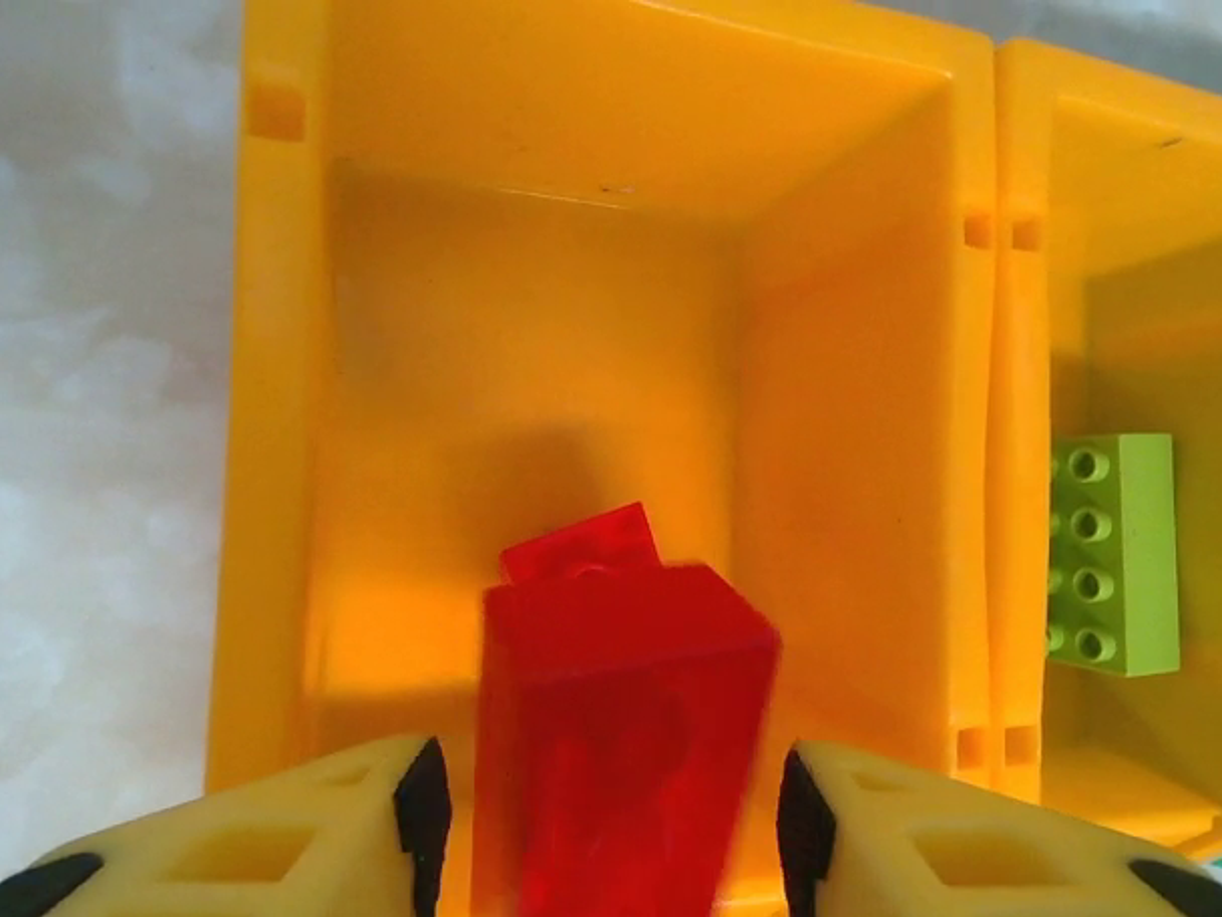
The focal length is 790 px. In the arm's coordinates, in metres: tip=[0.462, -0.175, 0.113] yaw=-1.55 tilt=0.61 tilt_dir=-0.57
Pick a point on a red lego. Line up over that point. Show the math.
Red lego: pixel (612, 541)
Going straight down, the gripper lands at: (464, 655)
Error right in the picture ≈ 0.025 m
Error up in the picture ≈ 0.026 m
Picture right, in the arm's axes = (cos(yaw), sin(yaw)) = (cos(-1.55), sin(-1.55)) = (0.021, -1.000)
Picture up, in the arm's axes = (-sin(yaw), cos(yaw)) = (1.000, 0.021)
Move = error right × picture right + error up × picture up = 0.025 × (0.021, -1.000) + 0.026 × (1.000, 0.021) = (0.027, -0.024) m
Target = tip + move = (0.462, -0.175) + (0.027, -0.024) = (0.489, -0.199) m
Length of the move = √(0.027² + (-0.024)²) = 0.036 m
Lined up before moving (within 0.02 m)? 0.036 ≥ 0.02, so no
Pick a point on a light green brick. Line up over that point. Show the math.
Light green brick: pixel (1112, 568)
Going straight down, the gripper lands at: (464, 655)
Error right in the picture ≈ 0.164 m
Error up in the picture ≈ 0.019 m
Picture right, in the arm's axes = (cos(yaw), sin(yaw)) = (cos(-1.55), sin(-1.55)) = (0.021, -1.000)
Picture up, in the arm's axes = (-sin(yaw), cos(yaw)) = (1.000, 0.021)
Move = error right × picture right + error up × picture up = 0.164 × (0.021, -1.000) + 0.019 × (1.000, 0.021) = (0.022, -0.164) m
Target = tip + move = (0.462, -0.175) + (0.022, -0.164) = (0.484, -0.339) m
Length of the move = √(0.022² + (-0.164)²) = 0.165 m
Lined up before moving (within 0.02 m)? 0.165 ≥ 0.02, so no
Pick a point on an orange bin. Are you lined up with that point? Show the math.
Orange bin: pixel (581, 260)
Going straight down, the gripper lands at: (464, 655)
Error right in the picture ≈ 0.027 m
Error up in the picture ≈ 0.093 m
Picture right, in the arm's axes = (cos(yaw), sin(yaw)) = (cos(-1.55), sin(-1.55)) = (0.021, -1.000)
Picture up, in the arm's axes = (-sin(yaw), cos(yaw)) = (1.000, 0.021)
Move = error right × picture right + error up × picture up = 0.027 × (0.021, -1.000) + 0.093 × (1.000, 0.021) = (0.094, -0.025) m
Target = tip + move = (0.462, -0.175) + (0.094, -0.025) = (0.556, -0.200) m
Length of the move = √(0.094² + (-0.025)²) = 0.097 m
Lined up (within 0.02 m)? 0.097 ≥ 0.02, so no
